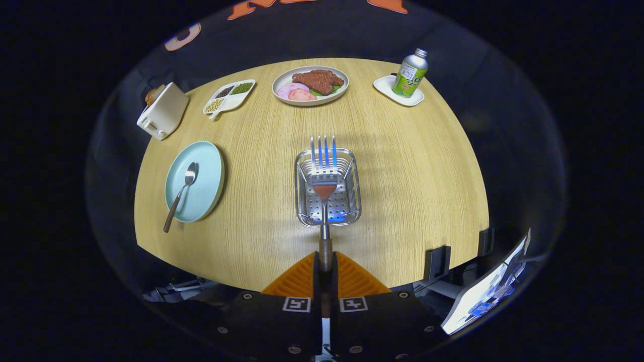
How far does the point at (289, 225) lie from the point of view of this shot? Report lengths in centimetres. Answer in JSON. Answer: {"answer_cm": 28.2}
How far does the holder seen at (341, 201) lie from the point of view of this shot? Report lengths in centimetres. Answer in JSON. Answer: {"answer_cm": 28.4}
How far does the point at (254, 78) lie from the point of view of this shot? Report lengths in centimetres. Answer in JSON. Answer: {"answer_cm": 41.7}
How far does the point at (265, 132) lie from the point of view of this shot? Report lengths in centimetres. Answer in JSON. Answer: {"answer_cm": 33.6}
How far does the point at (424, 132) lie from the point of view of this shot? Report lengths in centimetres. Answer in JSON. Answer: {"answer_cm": 32.3}
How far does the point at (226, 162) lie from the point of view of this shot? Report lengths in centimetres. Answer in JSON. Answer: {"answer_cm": 32.1}
